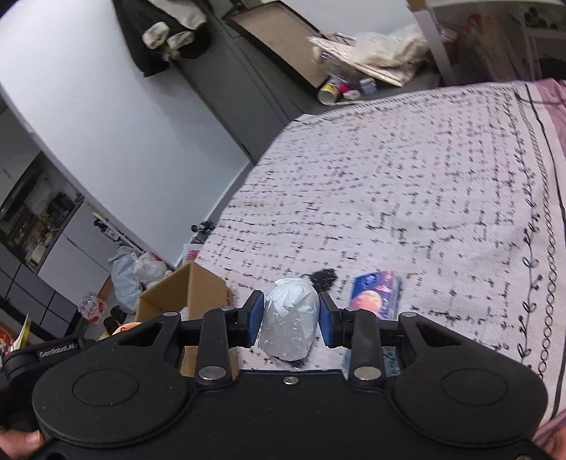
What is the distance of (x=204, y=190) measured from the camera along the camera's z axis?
5.159 feet

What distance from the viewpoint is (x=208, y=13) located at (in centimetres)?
92.0

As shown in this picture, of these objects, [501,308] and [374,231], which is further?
[374,231]

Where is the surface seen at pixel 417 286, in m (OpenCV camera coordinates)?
(0.133, 0.055, 0.249)

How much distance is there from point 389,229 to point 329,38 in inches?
29.93

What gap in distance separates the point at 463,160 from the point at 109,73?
5.308 feet

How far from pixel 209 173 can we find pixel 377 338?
1.656 m

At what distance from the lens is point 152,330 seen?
7.7 cm

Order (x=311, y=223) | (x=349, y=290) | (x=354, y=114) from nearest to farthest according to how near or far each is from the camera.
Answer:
(x=349, y=290), (x=311, y=223), (x=354, y=114)

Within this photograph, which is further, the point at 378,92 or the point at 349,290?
the point at 378,92

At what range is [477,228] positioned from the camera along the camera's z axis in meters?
0.236

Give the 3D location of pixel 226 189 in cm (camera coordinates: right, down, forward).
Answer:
(-41.9, -28.3, 169.2)

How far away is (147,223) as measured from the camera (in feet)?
4.270

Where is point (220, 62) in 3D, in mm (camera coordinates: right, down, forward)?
(-384, -934, 1192)

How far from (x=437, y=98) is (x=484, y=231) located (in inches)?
13.91

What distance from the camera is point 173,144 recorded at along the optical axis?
138.1 centimetres

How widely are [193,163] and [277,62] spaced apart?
945mm

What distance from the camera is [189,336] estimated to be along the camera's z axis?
0.281 feet

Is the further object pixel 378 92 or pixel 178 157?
pixel 178 157

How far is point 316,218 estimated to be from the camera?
42.1cm

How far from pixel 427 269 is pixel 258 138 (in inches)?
61.17

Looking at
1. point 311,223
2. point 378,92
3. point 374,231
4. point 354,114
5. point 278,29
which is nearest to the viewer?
point 374,231

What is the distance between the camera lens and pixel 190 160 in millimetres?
1479
